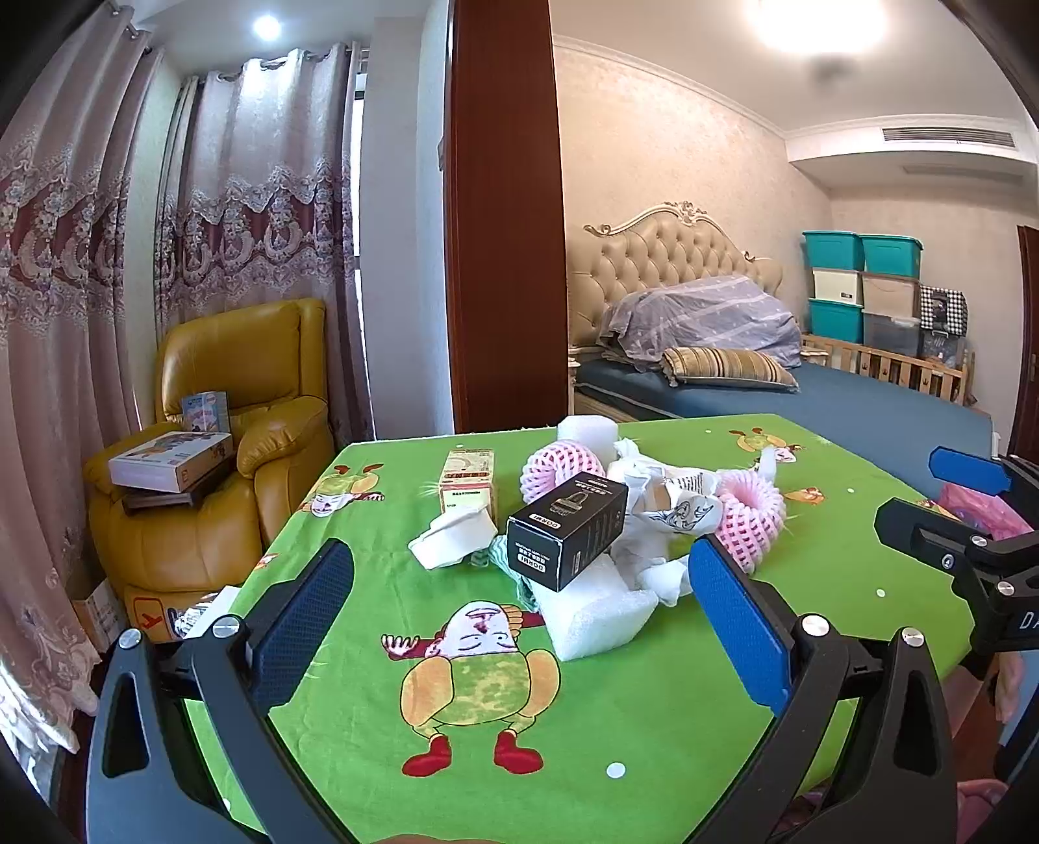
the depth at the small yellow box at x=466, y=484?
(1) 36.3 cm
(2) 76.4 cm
1
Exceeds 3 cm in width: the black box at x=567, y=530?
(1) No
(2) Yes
2
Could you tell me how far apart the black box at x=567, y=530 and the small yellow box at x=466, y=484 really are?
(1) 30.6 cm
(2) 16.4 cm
2
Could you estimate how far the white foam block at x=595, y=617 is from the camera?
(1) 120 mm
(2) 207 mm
2
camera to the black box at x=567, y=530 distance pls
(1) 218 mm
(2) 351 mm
1
